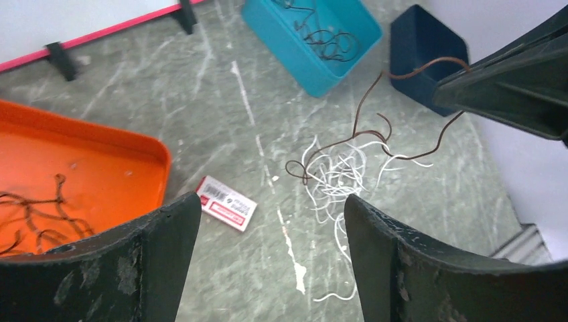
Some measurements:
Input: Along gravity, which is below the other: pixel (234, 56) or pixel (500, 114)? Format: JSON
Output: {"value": "pixel (234, 56)"}
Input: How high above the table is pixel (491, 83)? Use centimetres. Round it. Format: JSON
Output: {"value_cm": 26}
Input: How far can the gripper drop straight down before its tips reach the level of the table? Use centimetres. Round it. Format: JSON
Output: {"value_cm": 21}
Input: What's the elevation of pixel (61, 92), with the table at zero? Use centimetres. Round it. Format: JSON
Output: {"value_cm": 0}
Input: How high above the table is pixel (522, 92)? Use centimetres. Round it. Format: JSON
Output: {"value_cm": 27}
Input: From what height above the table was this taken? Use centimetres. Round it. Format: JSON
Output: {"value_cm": 34}
